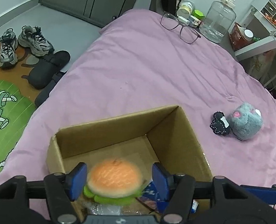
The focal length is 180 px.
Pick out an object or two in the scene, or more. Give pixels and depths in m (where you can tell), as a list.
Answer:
- burger plush (113, 180): 0.186 m
- grey plush (244, 122): 0.358 m
- cardboard box (184, 131): 0.222 m
- clear jar (218, 22)

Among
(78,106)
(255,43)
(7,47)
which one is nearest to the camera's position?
(78,106)

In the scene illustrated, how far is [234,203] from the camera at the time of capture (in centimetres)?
6.3

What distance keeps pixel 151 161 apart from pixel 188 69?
10.91 inches

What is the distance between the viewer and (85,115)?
0.269 meters

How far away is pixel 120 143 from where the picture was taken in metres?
0.265

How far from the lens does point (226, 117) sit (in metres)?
0.410

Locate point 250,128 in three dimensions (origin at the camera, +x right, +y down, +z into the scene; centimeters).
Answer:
(26.4, 3.5, 36.2)

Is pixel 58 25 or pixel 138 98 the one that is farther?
pixel 58 25

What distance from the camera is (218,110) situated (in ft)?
1.345

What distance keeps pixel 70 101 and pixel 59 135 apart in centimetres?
12.9

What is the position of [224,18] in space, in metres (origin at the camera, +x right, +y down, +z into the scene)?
(0.375, -0.402, 0.636)

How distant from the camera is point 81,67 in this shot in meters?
0.321

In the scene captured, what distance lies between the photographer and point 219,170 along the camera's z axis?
12.46 inches

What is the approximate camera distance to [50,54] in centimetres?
84.8

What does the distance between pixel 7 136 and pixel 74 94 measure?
0.540 metres

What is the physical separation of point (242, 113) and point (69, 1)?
1347 millimetres

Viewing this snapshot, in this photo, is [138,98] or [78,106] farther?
[138,98]
